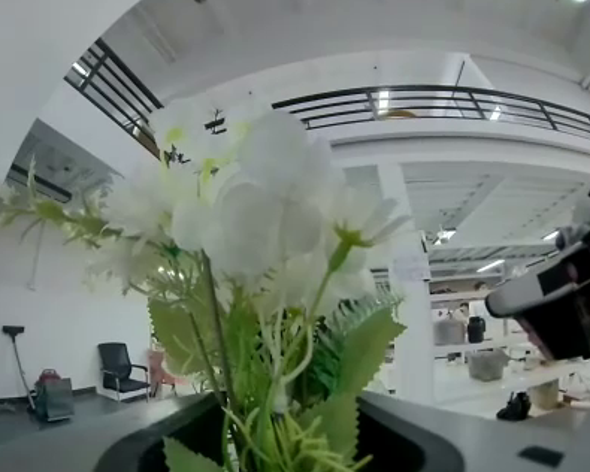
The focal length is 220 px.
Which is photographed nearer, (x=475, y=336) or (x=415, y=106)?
(x=475, y=336)

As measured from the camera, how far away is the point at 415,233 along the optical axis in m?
1.752

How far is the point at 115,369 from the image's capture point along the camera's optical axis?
207.3 centimetres

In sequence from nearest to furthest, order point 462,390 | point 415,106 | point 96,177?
1. point 462,390
2. point 96,177
3. point 415,106

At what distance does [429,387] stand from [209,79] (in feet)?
16.718

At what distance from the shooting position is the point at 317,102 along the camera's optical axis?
284.2cm

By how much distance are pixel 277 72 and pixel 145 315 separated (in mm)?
5568

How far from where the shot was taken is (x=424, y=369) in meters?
1.390

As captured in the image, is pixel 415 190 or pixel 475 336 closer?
pixel 475 336

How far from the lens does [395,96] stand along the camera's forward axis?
2.638 meters

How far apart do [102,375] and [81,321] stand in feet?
2.528

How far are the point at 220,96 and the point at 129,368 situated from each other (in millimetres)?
5829

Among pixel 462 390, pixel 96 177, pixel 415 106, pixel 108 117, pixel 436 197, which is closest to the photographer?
pixel 462 390

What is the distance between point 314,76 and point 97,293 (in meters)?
5.845

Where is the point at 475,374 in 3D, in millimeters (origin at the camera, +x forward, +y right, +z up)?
(1630, 1831, -1266)

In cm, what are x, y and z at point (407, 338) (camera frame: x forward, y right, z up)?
(150.7, 86.9, -74.8)

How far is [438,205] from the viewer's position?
10.234 ft

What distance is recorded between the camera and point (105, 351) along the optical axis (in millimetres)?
2123

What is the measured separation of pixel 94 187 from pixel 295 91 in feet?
15.346

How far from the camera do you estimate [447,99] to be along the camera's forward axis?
2433mm

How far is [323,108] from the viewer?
2702mm

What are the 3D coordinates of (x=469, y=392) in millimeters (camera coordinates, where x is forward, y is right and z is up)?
(1383, 1558, -1263)
